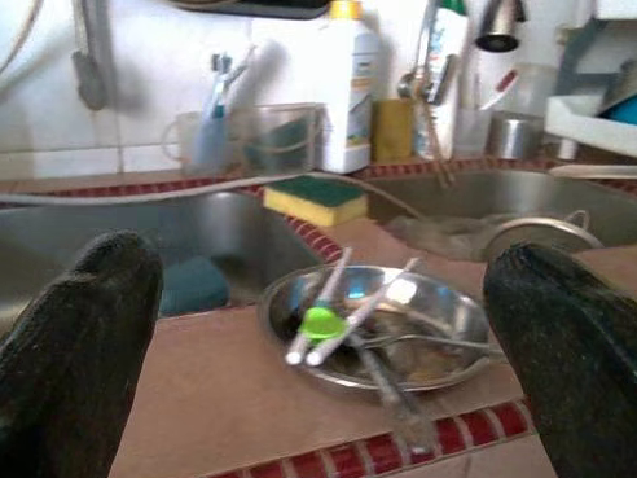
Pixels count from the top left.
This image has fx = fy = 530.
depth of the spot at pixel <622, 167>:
737mm
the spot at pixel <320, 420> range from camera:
272mm
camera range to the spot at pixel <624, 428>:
69mm
